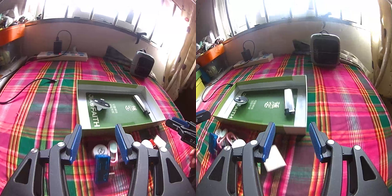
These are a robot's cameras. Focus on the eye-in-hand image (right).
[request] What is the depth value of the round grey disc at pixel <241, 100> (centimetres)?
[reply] 22.7 centimetres.
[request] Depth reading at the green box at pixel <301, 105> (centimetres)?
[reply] 21.5 centimetres.
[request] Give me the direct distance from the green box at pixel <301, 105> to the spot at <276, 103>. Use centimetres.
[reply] 6.3 centimetres.
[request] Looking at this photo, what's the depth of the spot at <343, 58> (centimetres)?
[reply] 36.6 centimetres.
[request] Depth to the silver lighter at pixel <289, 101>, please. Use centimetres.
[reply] 21.3 centimetres.
